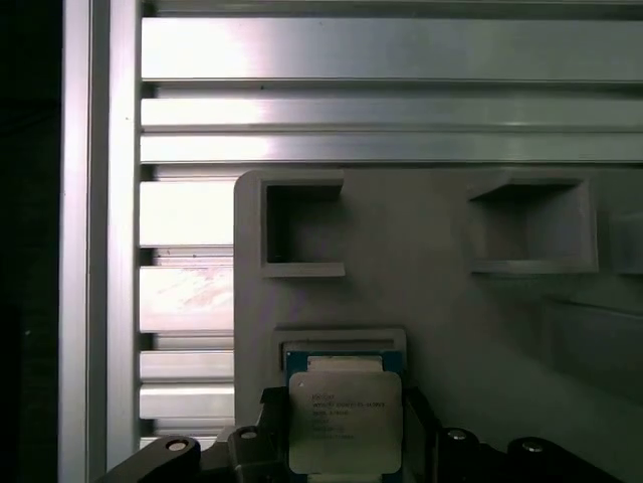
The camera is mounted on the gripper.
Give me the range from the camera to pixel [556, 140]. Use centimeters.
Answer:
19.3 cm
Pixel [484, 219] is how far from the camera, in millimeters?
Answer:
184 mm
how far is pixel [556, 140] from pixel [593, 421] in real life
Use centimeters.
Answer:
13.4 cm
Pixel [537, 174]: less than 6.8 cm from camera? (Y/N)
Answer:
N
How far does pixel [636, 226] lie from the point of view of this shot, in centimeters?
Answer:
17.3 cm
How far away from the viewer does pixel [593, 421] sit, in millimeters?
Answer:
183 mm
